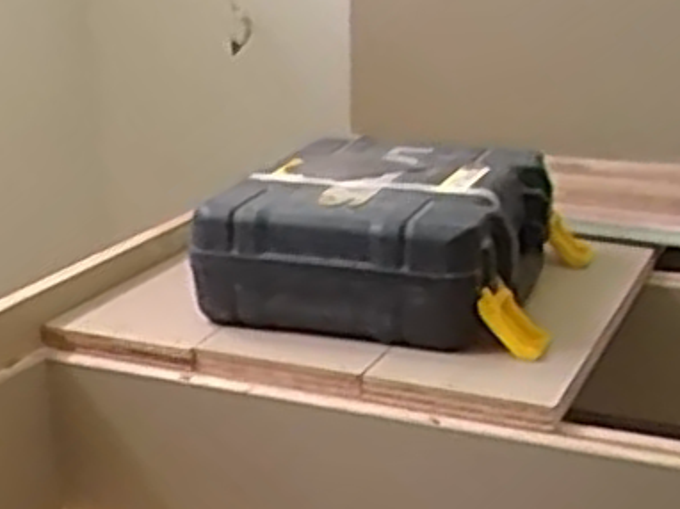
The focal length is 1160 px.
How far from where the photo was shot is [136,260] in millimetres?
1147

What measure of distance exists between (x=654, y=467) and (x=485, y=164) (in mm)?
374

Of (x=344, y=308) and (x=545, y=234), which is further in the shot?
(x=545, y=234)

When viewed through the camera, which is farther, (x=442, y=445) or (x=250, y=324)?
(x=250, y=324)

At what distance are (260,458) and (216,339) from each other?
12.2cm

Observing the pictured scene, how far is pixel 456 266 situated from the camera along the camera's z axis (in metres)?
0.883

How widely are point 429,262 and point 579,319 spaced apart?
0.337 m

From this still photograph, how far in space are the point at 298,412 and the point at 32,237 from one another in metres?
1.320

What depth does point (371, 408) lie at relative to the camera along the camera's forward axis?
88.2 centimetres

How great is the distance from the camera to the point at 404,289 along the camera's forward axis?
35.78 inches

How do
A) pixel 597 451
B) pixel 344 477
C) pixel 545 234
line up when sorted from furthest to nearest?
1. pixel 545 234
2. pixel 344 477
3. pixel 597 451

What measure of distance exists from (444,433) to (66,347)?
0.341m

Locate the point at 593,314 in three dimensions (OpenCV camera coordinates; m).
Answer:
(0.249, 0.059, 1.152)

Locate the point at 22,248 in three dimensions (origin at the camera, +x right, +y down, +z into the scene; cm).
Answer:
(-59.0, -1.2, 212.1)

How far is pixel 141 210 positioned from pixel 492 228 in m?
1.175

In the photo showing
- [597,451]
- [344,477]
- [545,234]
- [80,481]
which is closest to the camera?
[597,451]

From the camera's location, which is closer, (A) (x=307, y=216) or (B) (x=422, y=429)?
(B) (x=422, y=429)

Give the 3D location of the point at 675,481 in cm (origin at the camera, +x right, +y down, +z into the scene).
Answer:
(23.0, 15.6, 79.8)

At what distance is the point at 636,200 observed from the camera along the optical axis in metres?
1.422

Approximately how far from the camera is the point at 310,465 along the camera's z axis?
915 millimetres

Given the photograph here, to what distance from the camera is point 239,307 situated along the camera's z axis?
38.08 inches

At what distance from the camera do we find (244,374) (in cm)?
92.4

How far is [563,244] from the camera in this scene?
114.2cm
